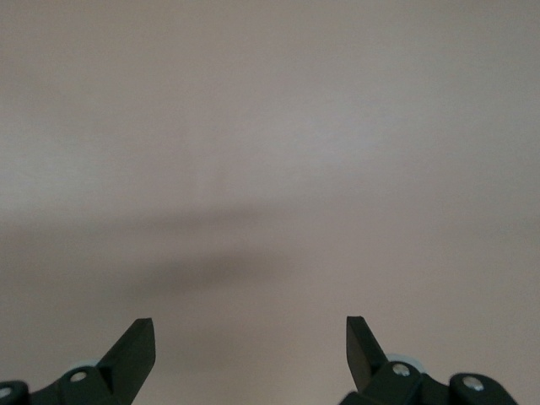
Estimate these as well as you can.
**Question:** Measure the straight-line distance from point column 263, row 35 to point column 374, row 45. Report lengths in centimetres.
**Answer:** 16.9

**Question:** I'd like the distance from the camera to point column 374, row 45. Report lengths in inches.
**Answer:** 19.4

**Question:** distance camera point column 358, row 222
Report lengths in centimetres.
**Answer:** 52.6

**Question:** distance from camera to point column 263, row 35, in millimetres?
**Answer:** 494

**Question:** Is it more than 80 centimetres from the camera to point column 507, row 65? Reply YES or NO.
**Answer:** NO.

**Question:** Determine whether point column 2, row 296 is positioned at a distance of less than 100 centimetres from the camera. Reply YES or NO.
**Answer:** YES.

